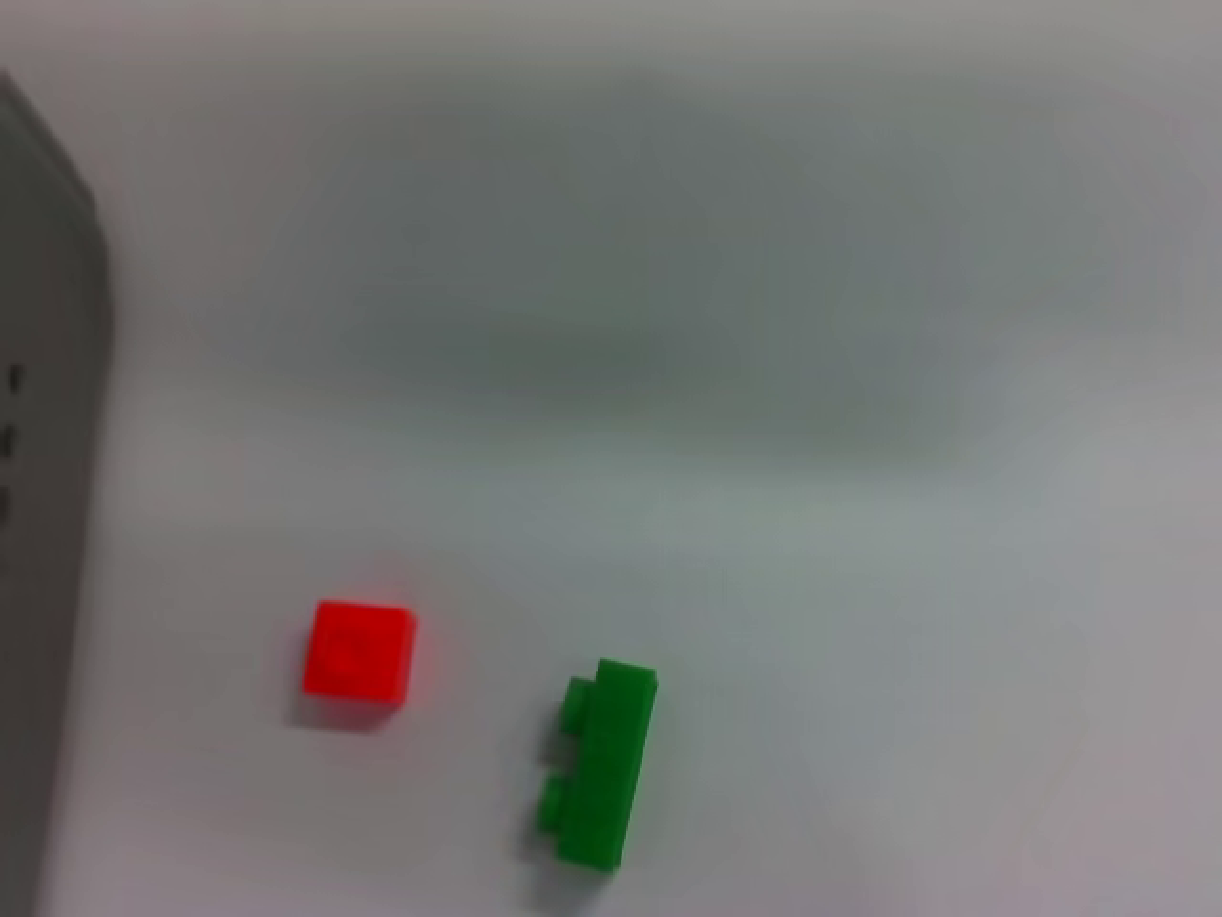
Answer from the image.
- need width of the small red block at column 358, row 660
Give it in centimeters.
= 1.8
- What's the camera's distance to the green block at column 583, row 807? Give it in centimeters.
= 18.8
